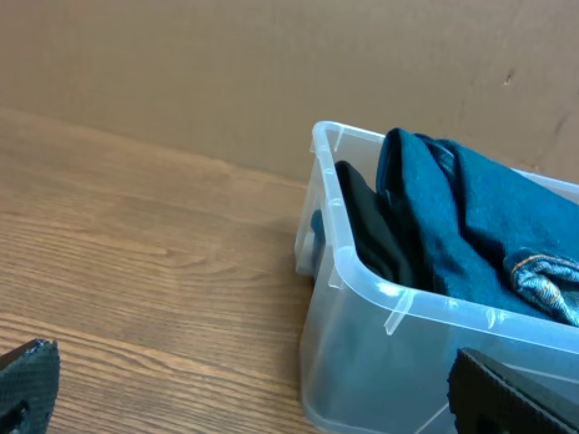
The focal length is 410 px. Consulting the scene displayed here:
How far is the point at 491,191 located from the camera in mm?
324

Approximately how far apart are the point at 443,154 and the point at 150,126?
0.421m

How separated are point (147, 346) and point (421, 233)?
211 millimetres

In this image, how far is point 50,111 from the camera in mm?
582

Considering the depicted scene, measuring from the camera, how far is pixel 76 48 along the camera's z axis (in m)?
0.541

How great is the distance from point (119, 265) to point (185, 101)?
0.305 m

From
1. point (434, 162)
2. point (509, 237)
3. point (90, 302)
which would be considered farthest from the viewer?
point (434, 162)

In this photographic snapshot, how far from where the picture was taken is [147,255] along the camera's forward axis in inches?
14.83

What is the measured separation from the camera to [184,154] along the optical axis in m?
0.600

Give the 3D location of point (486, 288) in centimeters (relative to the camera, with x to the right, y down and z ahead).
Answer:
(11.0, 4.0, 23.7)

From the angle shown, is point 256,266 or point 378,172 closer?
point 378,172

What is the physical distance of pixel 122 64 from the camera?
1.804ft

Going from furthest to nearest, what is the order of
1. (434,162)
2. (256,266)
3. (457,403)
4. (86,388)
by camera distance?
(256,266) → (434,162) → (86,388) → (457,403)

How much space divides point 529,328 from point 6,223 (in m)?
0.415

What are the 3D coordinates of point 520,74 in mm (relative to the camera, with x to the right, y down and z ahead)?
(304, -189, 562)

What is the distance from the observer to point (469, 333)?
0.204m

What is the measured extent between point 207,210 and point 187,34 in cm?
24.6

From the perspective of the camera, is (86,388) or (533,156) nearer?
(86,388)

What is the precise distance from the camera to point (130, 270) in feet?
1.158

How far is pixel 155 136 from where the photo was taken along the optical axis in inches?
23.60

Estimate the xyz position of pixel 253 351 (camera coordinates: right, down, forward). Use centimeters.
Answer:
(-2.8, 10.5, 31.5)

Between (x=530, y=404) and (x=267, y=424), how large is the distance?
22.7 cm

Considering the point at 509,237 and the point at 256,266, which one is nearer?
the point at 509,237
